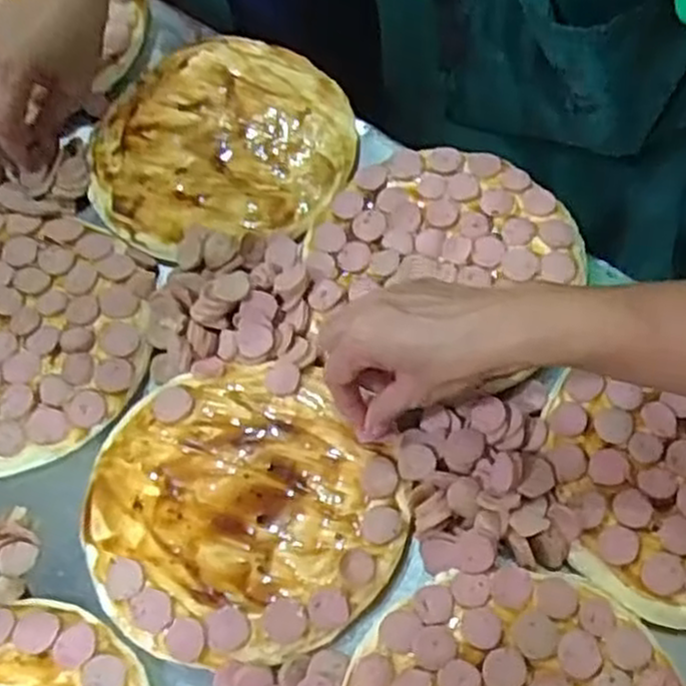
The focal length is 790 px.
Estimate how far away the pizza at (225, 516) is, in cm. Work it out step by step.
Edge pixels: (79, 531), (410, 531)
Physical span: about 20.6 cm
Span in the image = 410 - 79 = 331 px
Depth = focal length * physical span / span in the image = 790 * 20.6 / 331 = 49.2 cm
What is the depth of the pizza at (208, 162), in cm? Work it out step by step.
Edge pixels: (88, 152), (359, 151)
Physical span: about 20.9 cm
Span in the image = sqrt((359 - 88)^2 + (152 - 151)^2) = 271 px
Depth = focal length * physical span / span in the image = 790 * 20.9 / 271 = 60.9 cm
